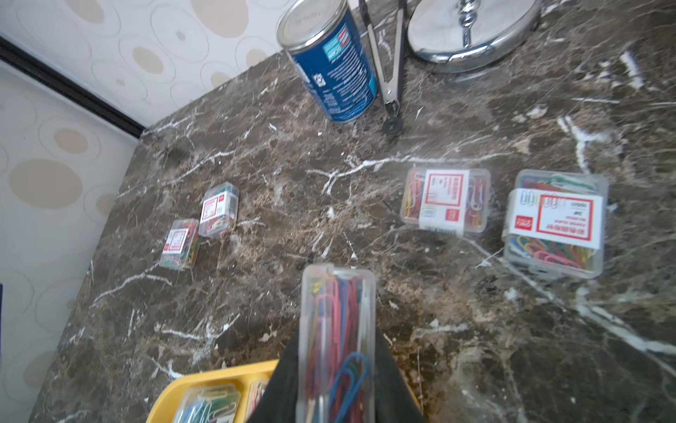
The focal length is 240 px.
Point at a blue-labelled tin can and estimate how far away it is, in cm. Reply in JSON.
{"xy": [318, 34], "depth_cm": 23.2}
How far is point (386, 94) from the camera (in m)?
0.29
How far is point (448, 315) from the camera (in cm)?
19.6
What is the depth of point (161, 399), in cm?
21.0
